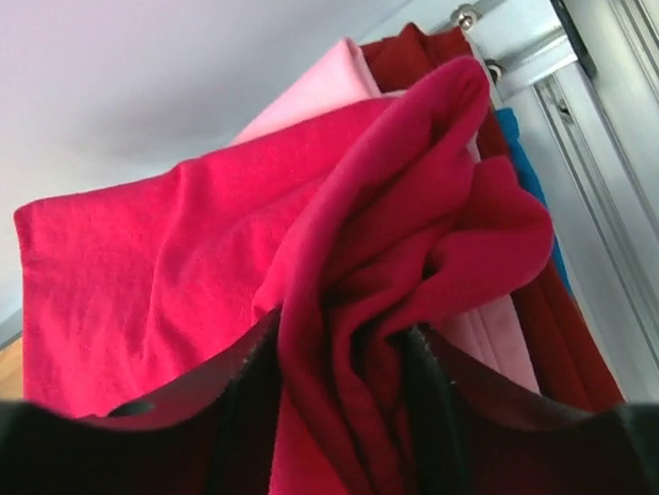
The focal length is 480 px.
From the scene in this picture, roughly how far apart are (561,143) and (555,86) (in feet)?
0.081

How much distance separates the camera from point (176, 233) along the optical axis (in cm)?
18.6

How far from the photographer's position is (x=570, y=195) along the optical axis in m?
0.199

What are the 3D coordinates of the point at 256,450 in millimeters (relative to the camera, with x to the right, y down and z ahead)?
(-16, 45, 104)

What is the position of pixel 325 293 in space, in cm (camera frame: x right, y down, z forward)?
(-0.1, 1.2, 12.9)

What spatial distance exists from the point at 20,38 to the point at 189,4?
6.3cm

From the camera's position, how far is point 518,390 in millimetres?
86

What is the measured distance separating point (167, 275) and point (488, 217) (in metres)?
0.117

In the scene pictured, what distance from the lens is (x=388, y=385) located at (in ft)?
0.407

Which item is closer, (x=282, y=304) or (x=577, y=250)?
(x=282, y=304)

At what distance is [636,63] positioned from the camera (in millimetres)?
184

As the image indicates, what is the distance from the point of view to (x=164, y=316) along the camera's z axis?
0.577ft

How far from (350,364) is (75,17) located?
161mm

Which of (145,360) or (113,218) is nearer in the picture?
(145,360)

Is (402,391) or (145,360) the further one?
(145,360)

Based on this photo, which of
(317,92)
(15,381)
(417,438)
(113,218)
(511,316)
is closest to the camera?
(417,438)

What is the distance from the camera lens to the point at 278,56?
236mm

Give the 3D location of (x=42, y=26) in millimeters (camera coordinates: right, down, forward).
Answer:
(-105, -81, 177)

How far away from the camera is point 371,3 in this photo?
8.71 inches

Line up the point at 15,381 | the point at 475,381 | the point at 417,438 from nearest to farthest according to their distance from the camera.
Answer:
the point at 475,381 < the point at 417,438 < the point at 15,381

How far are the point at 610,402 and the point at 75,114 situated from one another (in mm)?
256

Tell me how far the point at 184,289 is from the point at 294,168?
59 millimetres

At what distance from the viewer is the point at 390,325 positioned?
12.4 cm
